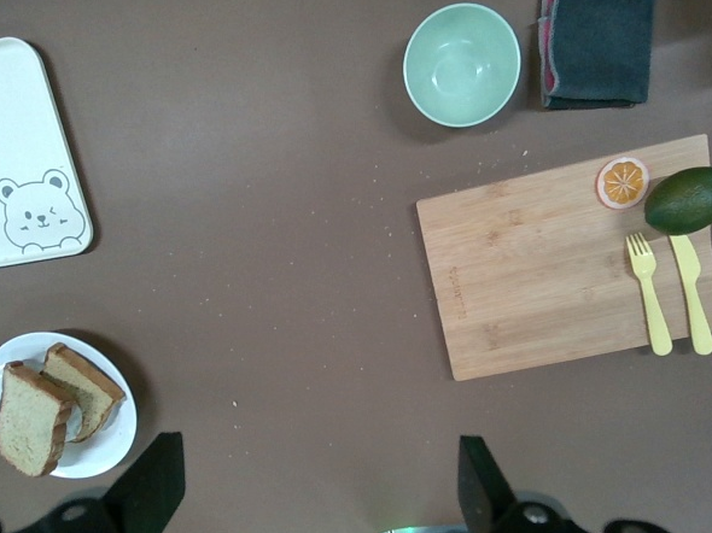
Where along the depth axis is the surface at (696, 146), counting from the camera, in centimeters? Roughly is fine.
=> 52 cm
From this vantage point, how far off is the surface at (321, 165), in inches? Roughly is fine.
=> 23 in
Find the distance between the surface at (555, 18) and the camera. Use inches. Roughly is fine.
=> 20 in
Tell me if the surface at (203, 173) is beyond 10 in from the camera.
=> yes
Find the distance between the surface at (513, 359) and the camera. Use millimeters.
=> 591 mm
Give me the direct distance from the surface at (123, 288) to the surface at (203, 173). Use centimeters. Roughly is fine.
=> 20 cm
